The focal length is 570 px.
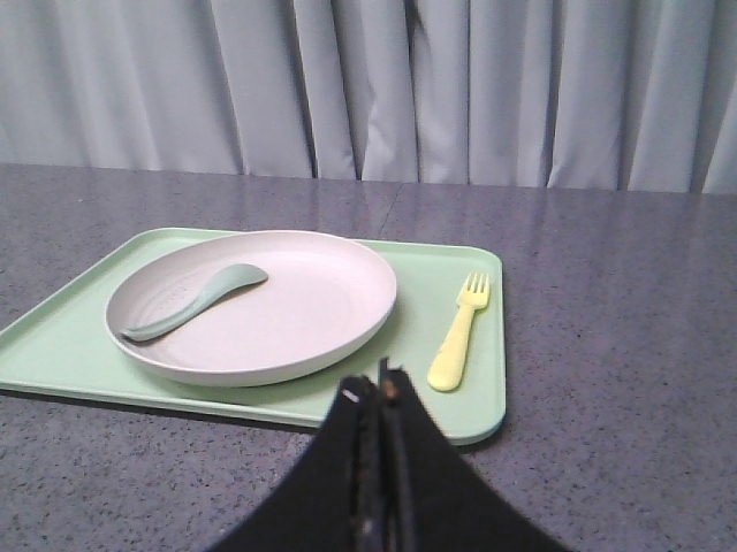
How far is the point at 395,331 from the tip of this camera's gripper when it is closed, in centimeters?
33.5

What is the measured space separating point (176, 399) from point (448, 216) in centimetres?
40.7

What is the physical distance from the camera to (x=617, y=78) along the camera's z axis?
2.232 ft

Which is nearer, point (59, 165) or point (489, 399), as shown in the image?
point (489, 399)

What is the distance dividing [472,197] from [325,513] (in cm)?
68.7

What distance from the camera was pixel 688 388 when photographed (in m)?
0.383

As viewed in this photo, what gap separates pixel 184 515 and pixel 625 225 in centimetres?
53.7

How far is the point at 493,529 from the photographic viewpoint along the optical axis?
0.210 ft

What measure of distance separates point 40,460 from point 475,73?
617 millimetres

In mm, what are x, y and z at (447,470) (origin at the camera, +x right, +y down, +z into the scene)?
(11, 28, 78)

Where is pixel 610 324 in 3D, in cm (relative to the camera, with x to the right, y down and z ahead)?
(19.6, 5.0, 45.5)

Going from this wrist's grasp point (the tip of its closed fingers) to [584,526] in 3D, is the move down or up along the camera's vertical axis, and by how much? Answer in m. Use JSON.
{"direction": "down", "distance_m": 0.101}

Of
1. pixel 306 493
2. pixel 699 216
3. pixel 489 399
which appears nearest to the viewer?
pixel 306 493

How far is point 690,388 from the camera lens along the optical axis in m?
0.382

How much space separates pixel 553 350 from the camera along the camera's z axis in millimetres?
425

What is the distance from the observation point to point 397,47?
2.385 ft

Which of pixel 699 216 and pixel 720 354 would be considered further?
pixel 699 216

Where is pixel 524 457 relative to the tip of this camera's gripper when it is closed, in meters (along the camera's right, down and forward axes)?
(0.090, 0.081, 0.215)

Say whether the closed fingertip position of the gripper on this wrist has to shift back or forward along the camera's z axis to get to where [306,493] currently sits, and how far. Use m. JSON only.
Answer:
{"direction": "back", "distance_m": 0.044}

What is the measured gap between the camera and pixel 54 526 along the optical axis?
297mm

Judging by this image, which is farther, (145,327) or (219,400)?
(145,327)

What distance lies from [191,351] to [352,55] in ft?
1.591

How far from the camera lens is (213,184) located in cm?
80.2

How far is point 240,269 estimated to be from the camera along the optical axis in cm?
50.8

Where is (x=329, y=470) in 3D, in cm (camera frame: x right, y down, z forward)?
(-0.5, 2.9, 7.8)

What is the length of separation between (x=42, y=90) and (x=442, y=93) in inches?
23.25

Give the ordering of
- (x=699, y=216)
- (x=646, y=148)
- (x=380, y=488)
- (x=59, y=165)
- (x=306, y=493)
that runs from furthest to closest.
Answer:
1. (x=59, y=165)
2. (x=646, y=148)
3. (x=699, y=216)
4. (x=380, y=488)
5. (x=306, y=493)
